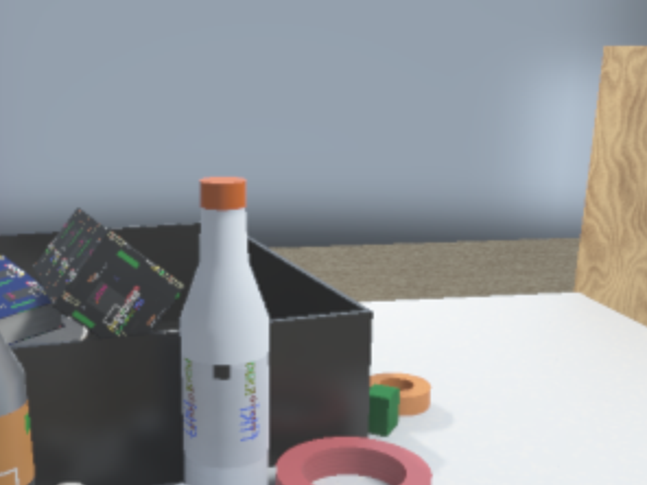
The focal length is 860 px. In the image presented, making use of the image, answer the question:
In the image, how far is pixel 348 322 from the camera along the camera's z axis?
661 mm

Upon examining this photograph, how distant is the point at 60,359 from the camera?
0.576 m

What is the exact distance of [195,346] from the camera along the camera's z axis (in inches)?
21.95

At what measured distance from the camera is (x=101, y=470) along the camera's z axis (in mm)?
604

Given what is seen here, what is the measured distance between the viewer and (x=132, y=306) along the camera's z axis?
0.666m

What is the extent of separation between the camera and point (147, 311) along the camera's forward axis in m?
0.671

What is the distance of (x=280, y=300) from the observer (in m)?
0.845
